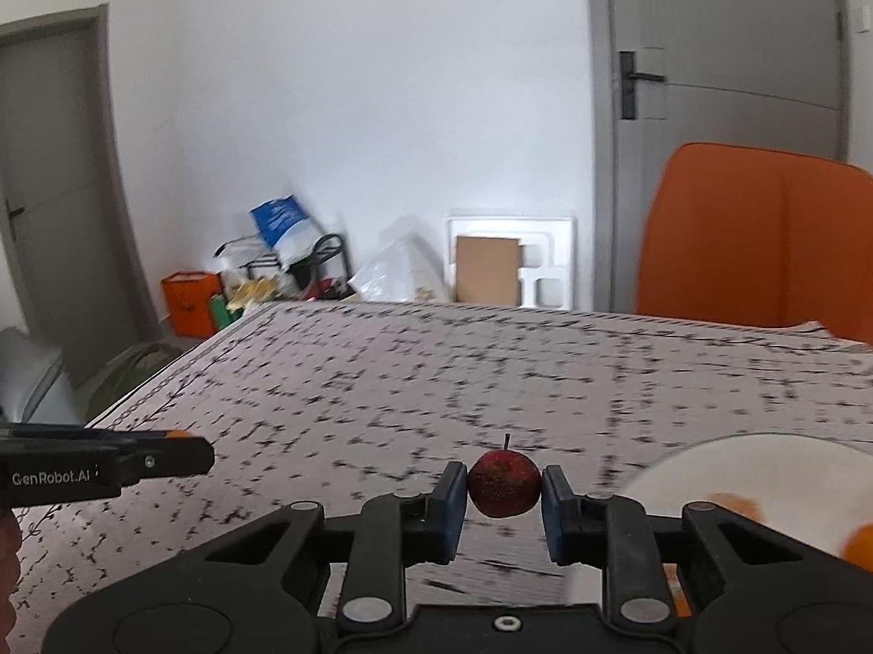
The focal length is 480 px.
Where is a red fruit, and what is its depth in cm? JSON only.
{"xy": [506, 484], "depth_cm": 12.8}
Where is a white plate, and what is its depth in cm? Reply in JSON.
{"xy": [816, 490], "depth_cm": 19.8}
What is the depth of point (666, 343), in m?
0.384
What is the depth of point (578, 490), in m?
0.246
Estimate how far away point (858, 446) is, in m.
0.248
